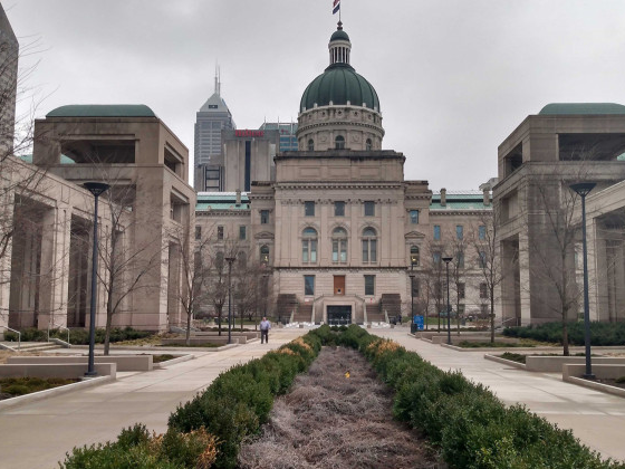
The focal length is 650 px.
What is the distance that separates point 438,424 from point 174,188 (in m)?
42.5

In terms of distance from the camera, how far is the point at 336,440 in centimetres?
967

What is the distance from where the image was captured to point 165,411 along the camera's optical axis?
1252 centimetres

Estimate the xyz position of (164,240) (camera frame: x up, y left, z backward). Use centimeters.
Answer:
(-41, 993, -4392)

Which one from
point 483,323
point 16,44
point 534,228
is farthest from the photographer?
point 483,323

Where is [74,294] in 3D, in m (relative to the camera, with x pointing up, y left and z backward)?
(-3.84, 15.32, -42.22)

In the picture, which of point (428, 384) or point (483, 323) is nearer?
point (428, 384)

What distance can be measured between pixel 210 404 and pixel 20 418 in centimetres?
559

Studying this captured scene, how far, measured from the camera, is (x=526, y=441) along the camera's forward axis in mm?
6618

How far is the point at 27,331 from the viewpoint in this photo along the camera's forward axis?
112 ft

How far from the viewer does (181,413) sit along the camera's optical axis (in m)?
8.09

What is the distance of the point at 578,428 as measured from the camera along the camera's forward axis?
34.9 feet

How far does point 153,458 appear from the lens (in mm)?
5572

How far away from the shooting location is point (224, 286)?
4782cm

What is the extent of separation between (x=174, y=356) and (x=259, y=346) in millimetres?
9865

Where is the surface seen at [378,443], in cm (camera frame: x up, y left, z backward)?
(-296, -94, -913)

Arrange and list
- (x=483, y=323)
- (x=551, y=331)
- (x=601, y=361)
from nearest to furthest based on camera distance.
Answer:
(x=601, y=361) < (x=551, y=331) < (x=483, y=323)

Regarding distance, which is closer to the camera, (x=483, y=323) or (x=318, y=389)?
(x=318, y=389)

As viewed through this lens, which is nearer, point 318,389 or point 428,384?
point 428,384

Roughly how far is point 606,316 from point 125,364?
32.5 m

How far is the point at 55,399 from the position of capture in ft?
47.8

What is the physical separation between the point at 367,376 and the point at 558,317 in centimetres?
3334

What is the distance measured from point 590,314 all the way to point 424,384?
133ft
